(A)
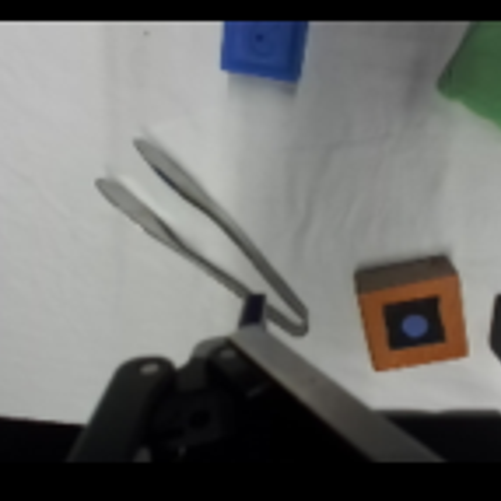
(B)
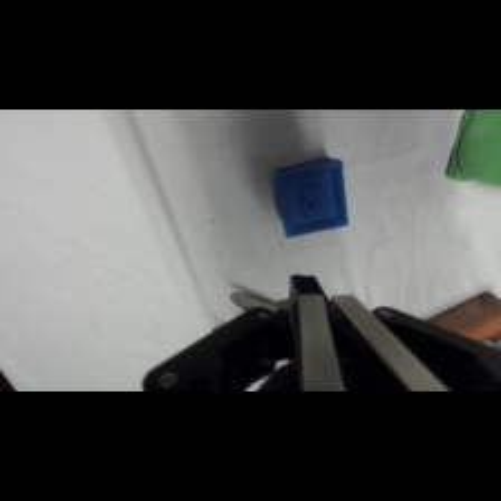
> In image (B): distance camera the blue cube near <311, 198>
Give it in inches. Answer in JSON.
{"estimate_in": 9.0}
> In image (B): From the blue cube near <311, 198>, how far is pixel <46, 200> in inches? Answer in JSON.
{"estimate_in": 10.8}
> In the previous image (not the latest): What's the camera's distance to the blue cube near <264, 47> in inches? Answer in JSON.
{"estimate_in": 11.5}
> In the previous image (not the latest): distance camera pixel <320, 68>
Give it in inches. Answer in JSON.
{"estimate_in": 13.2}
